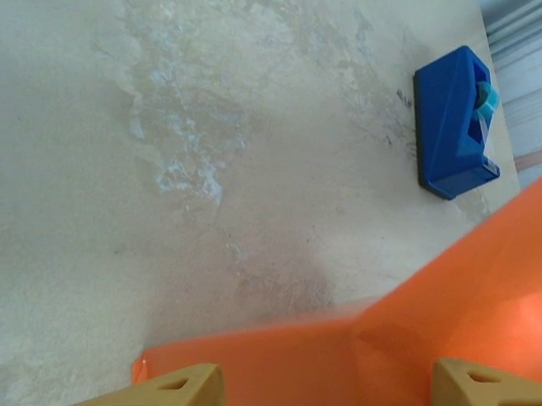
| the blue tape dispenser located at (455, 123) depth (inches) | 16.3 |
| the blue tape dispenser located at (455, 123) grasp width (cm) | 8.4 |
